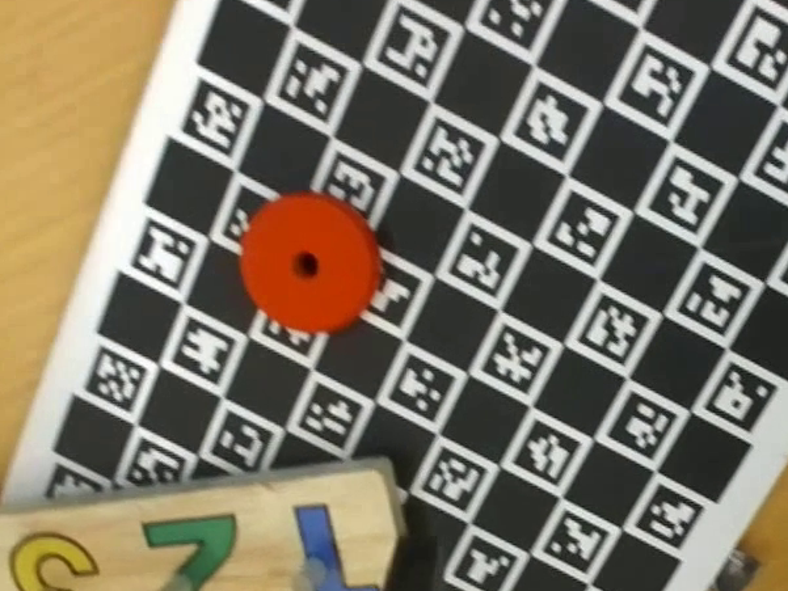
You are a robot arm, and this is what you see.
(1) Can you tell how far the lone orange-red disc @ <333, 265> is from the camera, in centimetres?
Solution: 25.4 cm
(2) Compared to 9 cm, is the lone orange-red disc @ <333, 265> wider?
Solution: no
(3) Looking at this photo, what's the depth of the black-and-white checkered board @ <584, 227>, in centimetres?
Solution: 25.6 cm
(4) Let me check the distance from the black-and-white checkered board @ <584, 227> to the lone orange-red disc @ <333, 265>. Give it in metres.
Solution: 0.067 m
